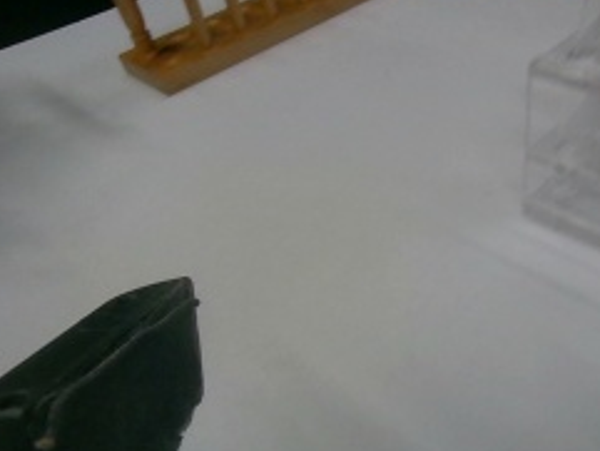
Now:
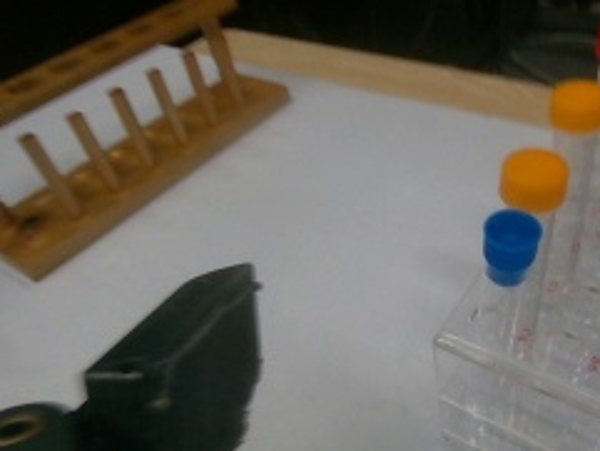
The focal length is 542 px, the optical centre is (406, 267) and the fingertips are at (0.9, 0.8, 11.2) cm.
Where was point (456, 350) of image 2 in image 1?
[554, 73]
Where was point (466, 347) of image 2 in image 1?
[565, 67]
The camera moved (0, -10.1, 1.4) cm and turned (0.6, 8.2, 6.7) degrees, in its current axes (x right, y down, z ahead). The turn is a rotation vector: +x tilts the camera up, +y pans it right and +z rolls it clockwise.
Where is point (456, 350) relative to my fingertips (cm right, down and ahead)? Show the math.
Match in image 1: (554, 73)
Lens distortion: small
Corrected for the turn = (554, 73) rotated by (-0.6, -8.2, -6.7) degrees = (451, 73)
Parallax in y = 73 - 350 = -277 px
Pixels from centre = 73 - 267 = -194 px
Depth = (focal length * move down - pixels from centre * move ahead) / parallax = (542 * (-10.1) - (-194) * 1.4) / (-277) = (-5474.2 - (-271.6)) / (-277) = -5202.6 / (-277) = 18.8 cm
Right of the camera = (x - centre x) * depth / focal length = (456 - 406) * 18.8 / 542 = 1.7 cm
Down from the camera = (y - centre y) * depth / focal length = (350 - 267) * 18.8 / 542 = 2.9 cm
From the fingertips = (right, down, depth) - fingertips = (1.7, 2.9, 18.8) - (0.9, 0.8, 11.2) = (0.8, 2.1, 7.6) cm
Between the fingers? no
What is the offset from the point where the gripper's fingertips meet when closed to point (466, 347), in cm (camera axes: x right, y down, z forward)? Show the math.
Match in image 1: (565, 67)
Lens distortion: small
Corrected for the turn = (565, 67) rotated by (-0.6, -8.2, -6.7) degrees = (460, 67)
Parallax in y = 67 - 347 = -280 px
Pixels from centre = 67 - 267 = -200 px
Depth = (focal length * move down - pixels from centre * move ahead) / parallax = (542 * (-10.1) - (-200) * 1.4) / (-280) = (-5474.2 - (-280)) / (-280) = -5194.2 / (-280) = 18.6 cm
Right of the camera = (x - centre x) * depth / focal length = (466 - 406) * 18.6 / 542 = 2.1 cm
Down from the camera = (y - centre y) * depth / focal length = (347 - 267) * 18.6 / 542 = 2.7 cm
From the fingertips = (right, down, depth) - fingertips = (2.1, 2.7, 18.6) - (0.9, 0.8, 11.2) = (1.2, 1.9, 7.4) cm
Between the fingers? no
